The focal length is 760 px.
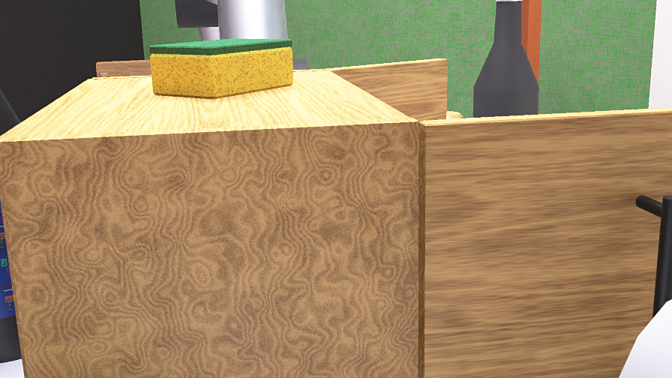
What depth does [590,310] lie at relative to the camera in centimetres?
46.7

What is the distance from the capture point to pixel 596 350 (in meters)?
0.47

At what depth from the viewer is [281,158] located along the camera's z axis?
41.9 centimetres

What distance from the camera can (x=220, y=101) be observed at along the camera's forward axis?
533mm

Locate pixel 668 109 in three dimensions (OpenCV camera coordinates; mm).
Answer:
(197, -47, 450)

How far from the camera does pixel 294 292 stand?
439 millimetres

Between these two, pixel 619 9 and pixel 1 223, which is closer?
pixel 1 223

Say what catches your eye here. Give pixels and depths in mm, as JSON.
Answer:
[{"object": "sponge", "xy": [220, 67], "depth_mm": 545}]

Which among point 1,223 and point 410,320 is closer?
point 410,320

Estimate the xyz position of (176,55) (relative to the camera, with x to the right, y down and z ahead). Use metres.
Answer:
(-0.117, -0.098, 0.556)

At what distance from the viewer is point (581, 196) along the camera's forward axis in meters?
0.45

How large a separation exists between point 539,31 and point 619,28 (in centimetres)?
79.5

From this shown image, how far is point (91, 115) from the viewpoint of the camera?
18.90 inches

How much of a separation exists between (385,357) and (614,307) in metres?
0.14

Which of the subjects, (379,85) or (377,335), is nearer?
(377,335)

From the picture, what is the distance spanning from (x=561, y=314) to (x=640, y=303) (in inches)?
2.08

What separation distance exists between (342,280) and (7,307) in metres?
0.34

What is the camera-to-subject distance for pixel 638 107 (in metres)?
2.70
